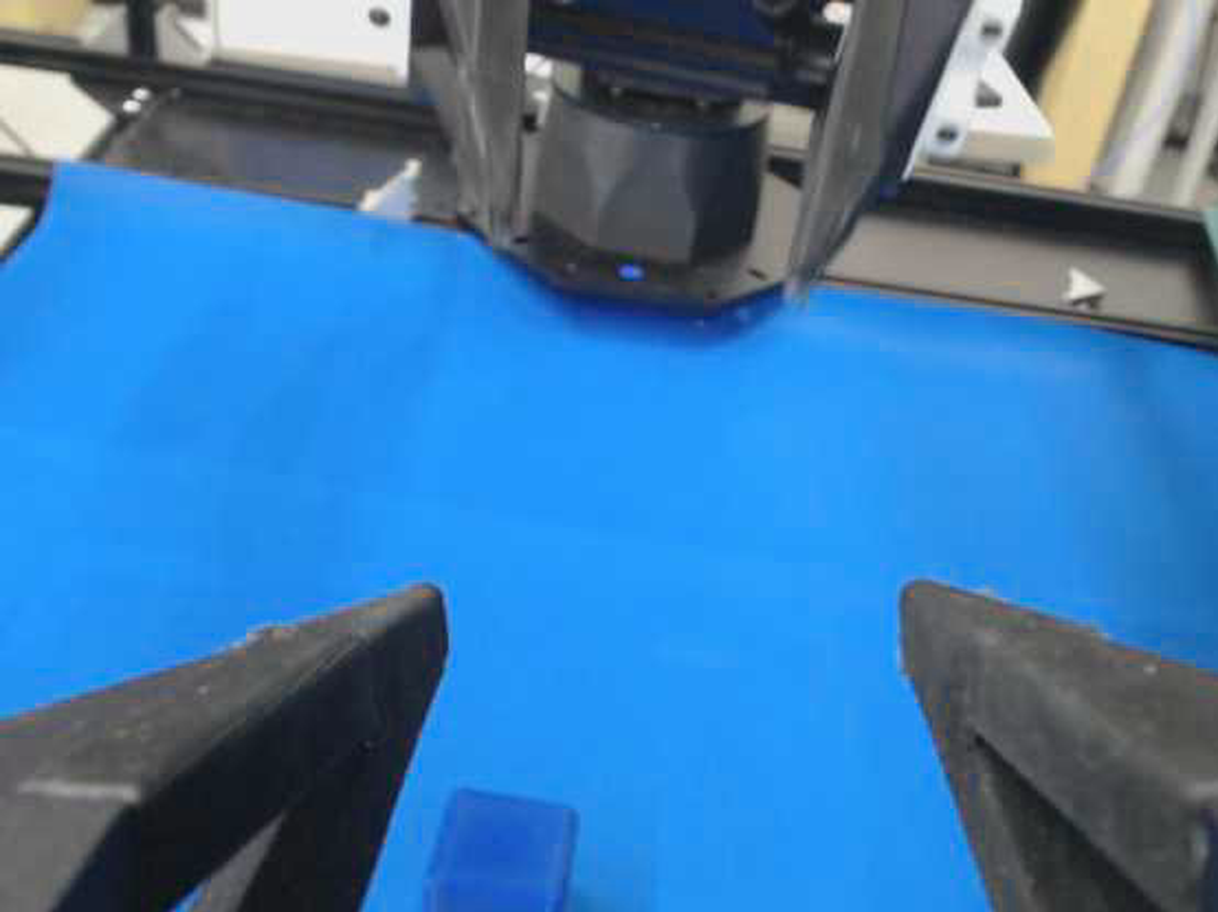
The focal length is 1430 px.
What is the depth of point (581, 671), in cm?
53.5
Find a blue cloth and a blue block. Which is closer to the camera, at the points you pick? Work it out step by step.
Blue cloth: at (280, 412), depth ≈ 61.6 cm
Blue block: at (500, 869), depth ≈ 40.0 cm
Comparison: 40.0 < 61.6
Closer: blue block
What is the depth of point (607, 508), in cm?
60.8
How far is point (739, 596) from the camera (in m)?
0.580
